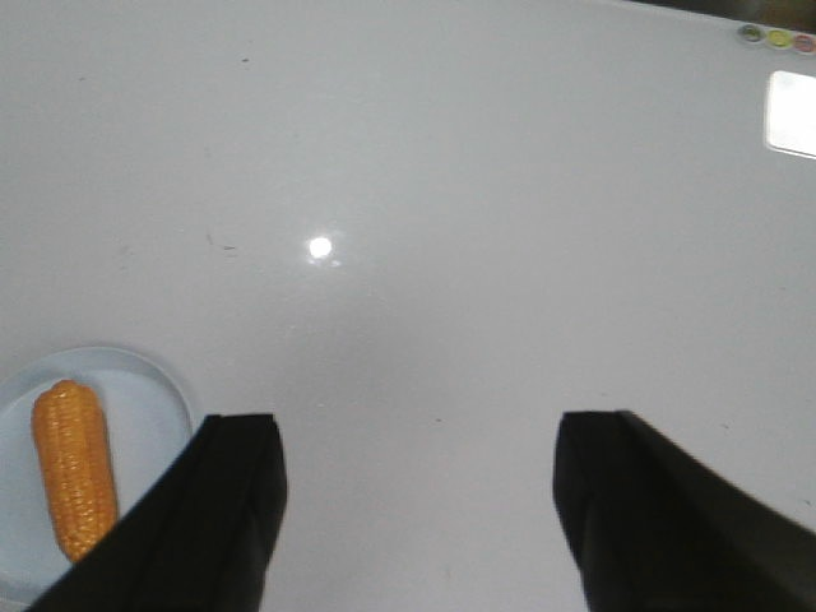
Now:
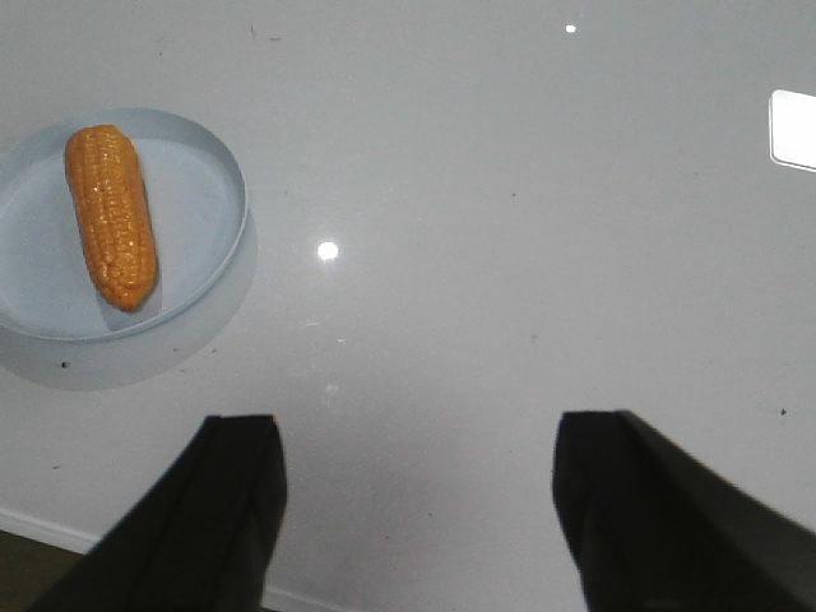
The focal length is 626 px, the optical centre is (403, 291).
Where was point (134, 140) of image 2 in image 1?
[96, 381]
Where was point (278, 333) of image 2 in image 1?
hidden
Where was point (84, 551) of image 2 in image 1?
out of view
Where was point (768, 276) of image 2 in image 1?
hidden
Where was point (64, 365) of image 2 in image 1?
out of view
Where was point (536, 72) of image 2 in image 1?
[468, 288]
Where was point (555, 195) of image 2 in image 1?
[477, 430]
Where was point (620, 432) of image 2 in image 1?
on the gripper
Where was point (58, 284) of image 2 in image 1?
[30, 538]
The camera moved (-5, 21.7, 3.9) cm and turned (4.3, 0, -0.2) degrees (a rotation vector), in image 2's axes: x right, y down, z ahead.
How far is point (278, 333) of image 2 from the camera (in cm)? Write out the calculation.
In image 1: hidden, so can't triangulate
Depth ≈ 39.5 cm
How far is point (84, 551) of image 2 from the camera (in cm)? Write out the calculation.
In image 1: out of view, so can't triangulate
Depth ≈ 33.2 cm
